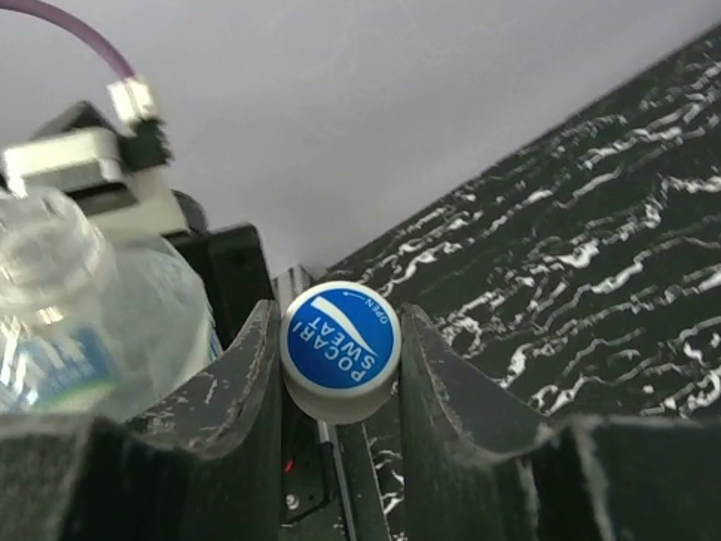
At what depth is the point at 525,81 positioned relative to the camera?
0.79 m

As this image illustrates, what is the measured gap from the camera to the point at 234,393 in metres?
0.09

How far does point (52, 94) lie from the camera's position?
0.70m

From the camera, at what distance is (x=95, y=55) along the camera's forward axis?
685 millimetres

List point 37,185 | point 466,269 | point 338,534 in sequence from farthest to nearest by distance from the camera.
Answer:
1. point 466,269
2. point 338,534
3. point 37,185

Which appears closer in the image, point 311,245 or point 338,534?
point 338,534

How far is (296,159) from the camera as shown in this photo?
80.5cm

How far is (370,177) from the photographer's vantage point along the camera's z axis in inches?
33.00

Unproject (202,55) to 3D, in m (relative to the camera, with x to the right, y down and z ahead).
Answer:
(-0.196, -0.267, 0.707)

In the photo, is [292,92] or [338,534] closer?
[338,534]

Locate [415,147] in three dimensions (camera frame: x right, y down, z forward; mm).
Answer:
(78, -175, 822)

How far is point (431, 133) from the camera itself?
815mm

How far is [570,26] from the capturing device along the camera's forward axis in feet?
2.49

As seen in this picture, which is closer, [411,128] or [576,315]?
[576,315]

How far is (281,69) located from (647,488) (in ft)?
2.49

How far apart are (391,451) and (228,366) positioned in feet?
1.69

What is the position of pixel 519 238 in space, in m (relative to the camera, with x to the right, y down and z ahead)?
(0.187, -0.038, 0.687)

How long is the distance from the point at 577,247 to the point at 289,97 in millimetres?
405

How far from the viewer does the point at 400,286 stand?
0.74 metres

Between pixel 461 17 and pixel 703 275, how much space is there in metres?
0.43

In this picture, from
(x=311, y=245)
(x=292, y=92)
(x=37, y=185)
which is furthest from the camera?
(x=311, y=245)

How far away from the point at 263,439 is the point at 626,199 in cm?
63.5

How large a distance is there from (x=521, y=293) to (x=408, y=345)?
0.54m
